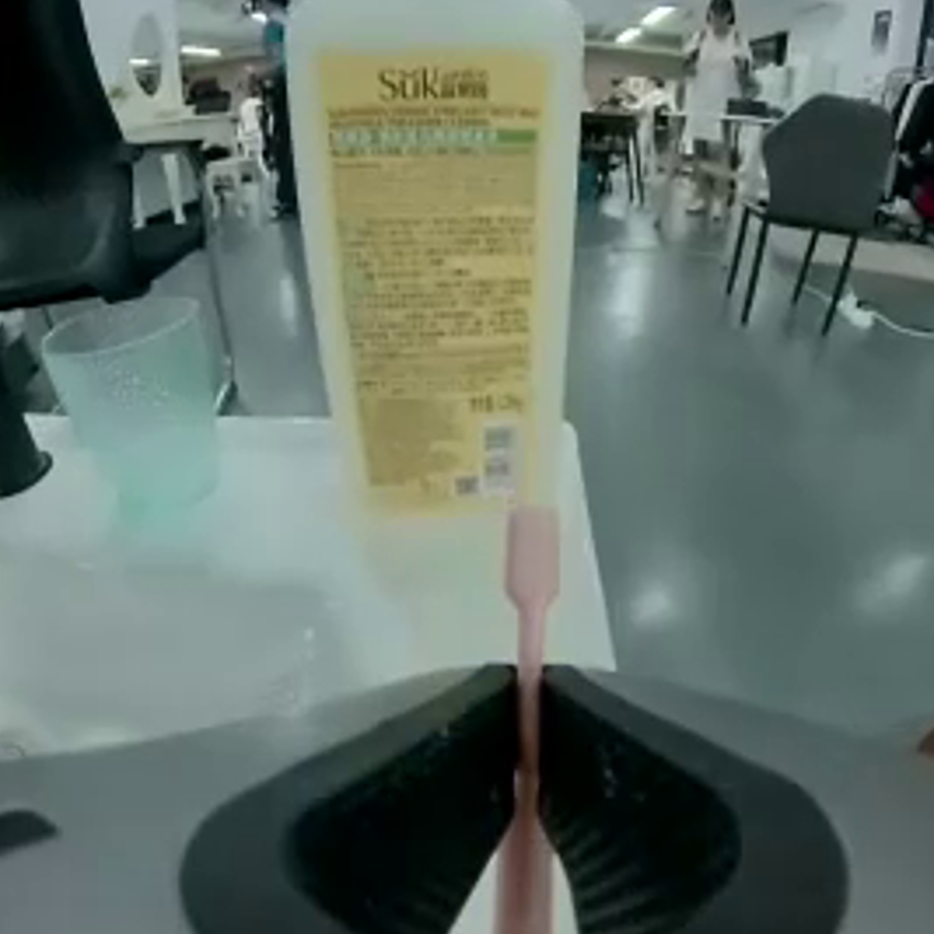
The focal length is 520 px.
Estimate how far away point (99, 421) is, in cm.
20.1
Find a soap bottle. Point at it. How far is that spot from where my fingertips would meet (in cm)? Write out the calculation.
Where the fingertips would meet: at (497, 653), depth ≈ 10.7 cm
Soap bottle: at (432, 201), depth ≈ 16.0 cm
Ahead = object depth - fingertip depth = 16.0 - 10.7 = 5.3 cm
Right of the fingertips ≈ -2.4 cm
Down from the fingertips ≈ -11.9 cm
Distance = √(ahead² + right² + down²) = √(5.3² + (-2.4)² + (-11.9)²) = 13.2 cm
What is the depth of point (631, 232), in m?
3.15
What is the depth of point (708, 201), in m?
3.45
